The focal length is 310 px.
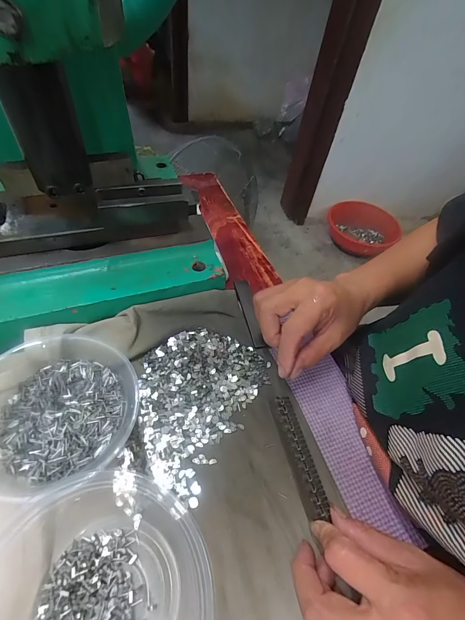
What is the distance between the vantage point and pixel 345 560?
0.181 m

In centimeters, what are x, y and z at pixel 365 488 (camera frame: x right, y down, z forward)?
(11.2, 15.1, 26.0)

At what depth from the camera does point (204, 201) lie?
0.498 m

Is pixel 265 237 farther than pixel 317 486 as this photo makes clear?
Yes

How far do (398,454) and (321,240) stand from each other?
156.0cm

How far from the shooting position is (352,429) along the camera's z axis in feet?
0.948

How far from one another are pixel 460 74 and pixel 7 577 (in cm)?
189.7

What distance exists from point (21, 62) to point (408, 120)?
1.684m

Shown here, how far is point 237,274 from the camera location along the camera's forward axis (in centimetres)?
41.0

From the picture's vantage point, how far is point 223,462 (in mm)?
256

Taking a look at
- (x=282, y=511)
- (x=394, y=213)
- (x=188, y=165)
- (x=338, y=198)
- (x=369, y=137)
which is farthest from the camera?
(x=394, y=213)

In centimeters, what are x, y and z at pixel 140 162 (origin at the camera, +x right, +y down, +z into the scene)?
(-13.1, -20.9, 43.7)

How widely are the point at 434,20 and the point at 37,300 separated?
1512 mm

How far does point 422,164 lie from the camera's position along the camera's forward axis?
1.612 meters

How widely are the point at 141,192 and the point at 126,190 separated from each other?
14 mm

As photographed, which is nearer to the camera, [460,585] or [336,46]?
[460,585]

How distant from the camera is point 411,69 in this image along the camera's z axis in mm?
1189

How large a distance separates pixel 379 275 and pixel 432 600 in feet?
0.866

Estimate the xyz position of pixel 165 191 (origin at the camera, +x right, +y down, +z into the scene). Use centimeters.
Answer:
(-7.1, -12.6, 32.8)

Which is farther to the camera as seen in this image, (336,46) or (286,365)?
(336,46)

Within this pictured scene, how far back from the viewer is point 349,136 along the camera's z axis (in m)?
1.364

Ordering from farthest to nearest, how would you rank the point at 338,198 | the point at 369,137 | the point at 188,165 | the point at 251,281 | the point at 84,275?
the point at 338,198 → the point at 369,137 → the point at 188,165 → the point at 251,281 → the point at 84,275

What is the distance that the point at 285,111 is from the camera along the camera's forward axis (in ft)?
7.318
